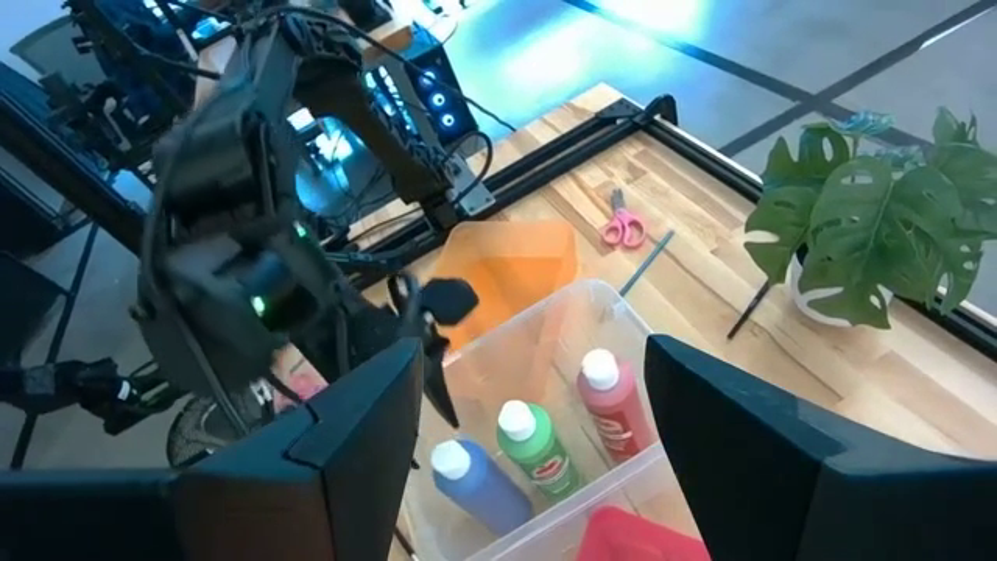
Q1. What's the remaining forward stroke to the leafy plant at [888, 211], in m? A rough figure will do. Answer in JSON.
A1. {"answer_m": 0.27}

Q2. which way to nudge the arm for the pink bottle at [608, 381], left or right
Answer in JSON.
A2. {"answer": "right"}

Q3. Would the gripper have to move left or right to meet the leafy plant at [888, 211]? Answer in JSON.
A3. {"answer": "right"}

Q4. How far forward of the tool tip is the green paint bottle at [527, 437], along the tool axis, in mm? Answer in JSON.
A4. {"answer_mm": 248}

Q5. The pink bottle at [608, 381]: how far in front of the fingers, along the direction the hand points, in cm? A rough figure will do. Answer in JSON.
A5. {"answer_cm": 27}

